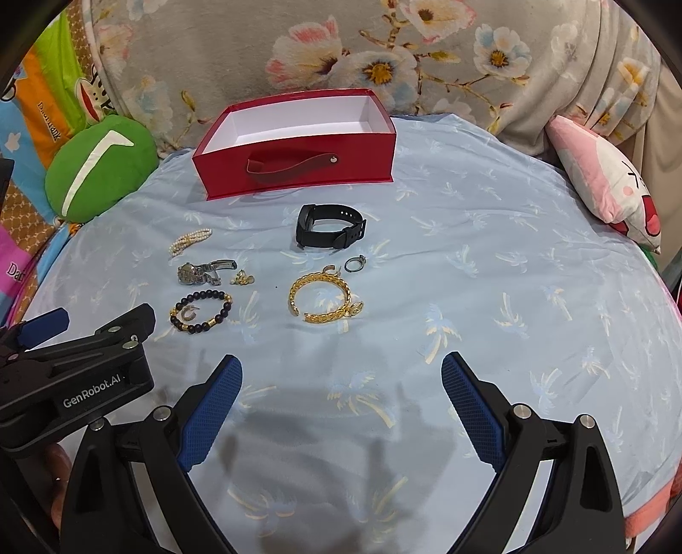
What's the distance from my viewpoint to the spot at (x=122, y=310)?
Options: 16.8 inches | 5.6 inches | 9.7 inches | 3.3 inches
9.7 inches
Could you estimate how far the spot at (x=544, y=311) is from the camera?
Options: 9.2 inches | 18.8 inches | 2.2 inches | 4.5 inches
9.2 inches
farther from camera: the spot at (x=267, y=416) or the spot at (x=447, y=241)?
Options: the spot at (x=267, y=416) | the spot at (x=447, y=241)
the spot at (x=447, y=241)
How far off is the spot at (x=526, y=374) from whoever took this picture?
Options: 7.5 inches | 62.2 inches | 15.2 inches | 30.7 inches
7.5 inches
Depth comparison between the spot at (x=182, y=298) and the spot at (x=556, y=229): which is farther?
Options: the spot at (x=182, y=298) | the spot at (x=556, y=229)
the spot at (x=556, y=229)
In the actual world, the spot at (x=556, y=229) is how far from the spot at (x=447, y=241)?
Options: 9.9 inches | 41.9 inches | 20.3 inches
9.9 inches
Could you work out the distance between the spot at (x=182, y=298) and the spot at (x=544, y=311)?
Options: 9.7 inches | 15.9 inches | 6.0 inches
15.9 inches
